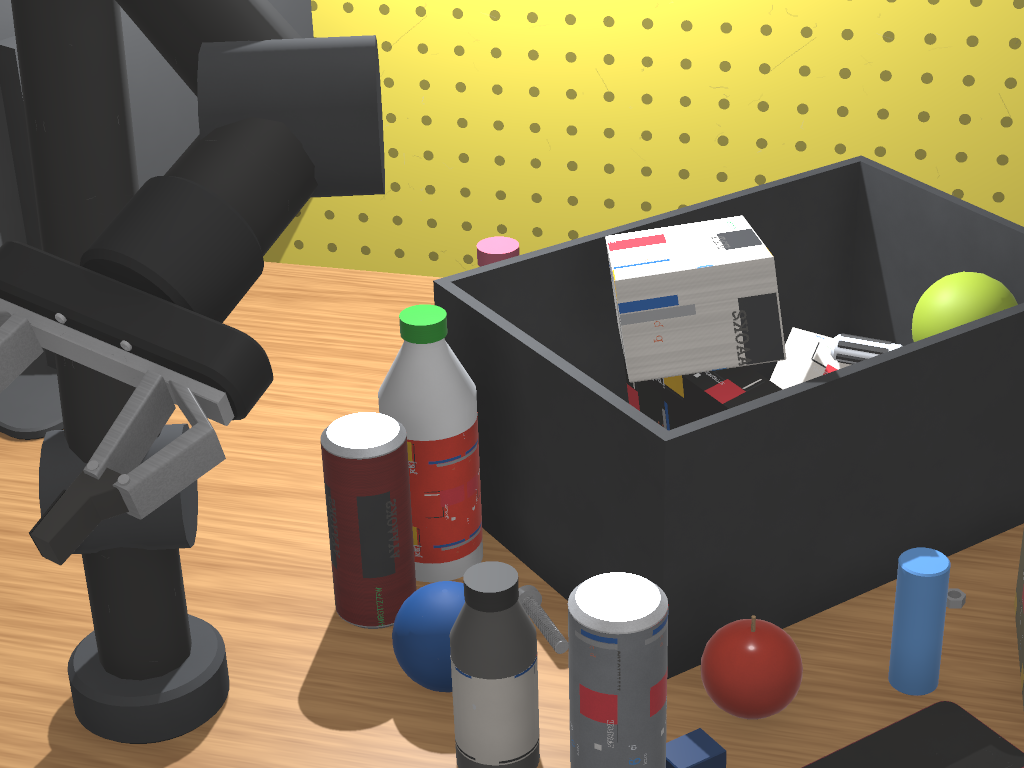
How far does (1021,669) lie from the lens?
1.115m

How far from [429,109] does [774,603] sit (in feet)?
2.252

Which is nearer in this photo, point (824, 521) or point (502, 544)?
point (824, 521)

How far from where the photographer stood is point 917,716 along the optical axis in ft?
3.529

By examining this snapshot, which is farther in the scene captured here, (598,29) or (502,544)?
(598,29)

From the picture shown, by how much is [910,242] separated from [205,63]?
72.1 centimetres

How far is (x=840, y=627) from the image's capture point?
1.168m

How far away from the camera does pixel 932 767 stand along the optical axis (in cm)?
103.6

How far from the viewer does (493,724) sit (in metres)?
1.024

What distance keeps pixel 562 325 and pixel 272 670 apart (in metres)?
0.328

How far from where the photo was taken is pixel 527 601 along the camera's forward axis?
3.867 ft

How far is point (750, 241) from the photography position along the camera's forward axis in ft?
3.844

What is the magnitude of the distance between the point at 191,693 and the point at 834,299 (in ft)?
2.052

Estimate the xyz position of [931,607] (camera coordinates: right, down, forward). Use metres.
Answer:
(0.244, 0.130, 1.073)

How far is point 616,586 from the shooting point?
3.220 feet

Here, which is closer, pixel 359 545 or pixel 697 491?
pixel 697 491

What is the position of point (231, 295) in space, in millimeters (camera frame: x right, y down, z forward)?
(-118, -37, 775)
